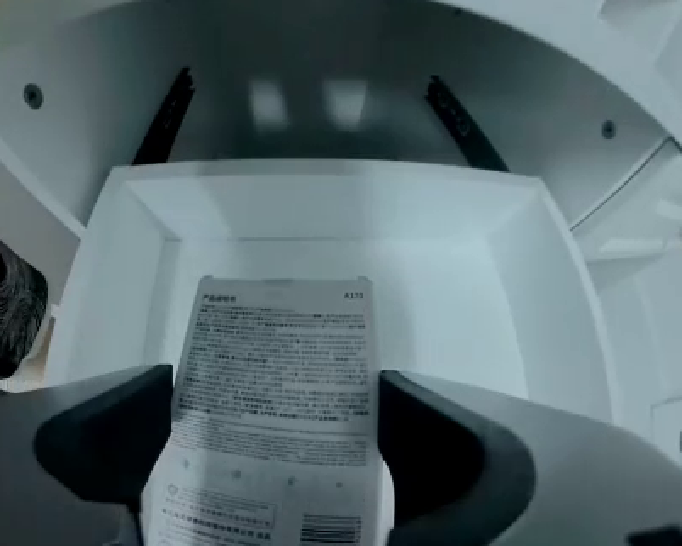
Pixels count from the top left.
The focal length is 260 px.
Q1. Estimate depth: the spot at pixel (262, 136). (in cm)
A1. 41.8 centimetres.

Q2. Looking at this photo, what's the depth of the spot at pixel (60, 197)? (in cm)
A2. 9.2 centimetres.

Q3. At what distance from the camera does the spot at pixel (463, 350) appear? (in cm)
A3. 21.1 centimetres.

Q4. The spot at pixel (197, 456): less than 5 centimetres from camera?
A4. No.

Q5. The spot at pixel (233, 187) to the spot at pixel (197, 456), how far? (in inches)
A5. 5.9 inches.

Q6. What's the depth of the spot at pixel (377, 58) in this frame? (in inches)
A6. 13.4 inches.

